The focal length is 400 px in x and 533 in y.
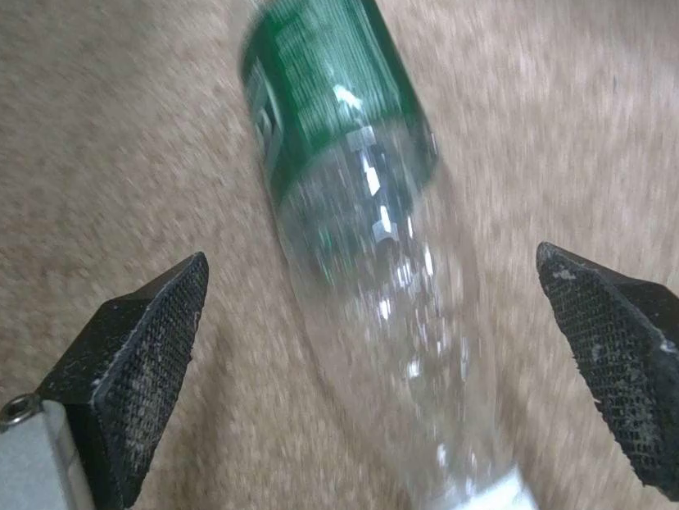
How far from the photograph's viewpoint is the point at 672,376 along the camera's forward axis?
0.074 metres

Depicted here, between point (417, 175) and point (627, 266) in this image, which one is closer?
point (417, 175)

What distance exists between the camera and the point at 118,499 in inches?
2.95

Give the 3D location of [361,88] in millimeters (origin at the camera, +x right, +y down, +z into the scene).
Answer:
(7, -39, 123)

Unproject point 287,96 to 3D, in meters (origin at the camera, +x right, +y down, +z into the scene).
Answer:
(-0.017, -0.039, 0.129)

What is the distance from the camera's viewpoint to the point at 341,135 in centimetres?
12.1

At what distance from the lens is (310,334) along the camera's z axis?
0.490 ft

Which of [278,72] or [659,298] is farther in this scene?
[278,72]

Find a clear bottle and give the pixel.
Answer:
(355, 170)

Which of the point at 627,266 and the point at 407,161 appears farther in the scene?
the point at 627,266

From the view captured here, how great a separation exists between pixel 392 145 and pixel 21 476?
0.337 ft

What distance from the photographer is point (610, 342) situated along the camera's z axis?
0.092 m

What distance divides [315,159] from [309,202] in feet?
0.034

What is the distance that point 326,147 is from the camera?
0.400 feet

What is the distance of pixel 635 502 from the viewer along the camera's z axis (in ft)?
0.524

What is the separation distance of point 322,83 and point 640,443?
0.107 m

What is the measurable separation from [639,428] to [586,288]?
28mm

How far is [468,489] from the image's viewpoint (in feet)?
0.475
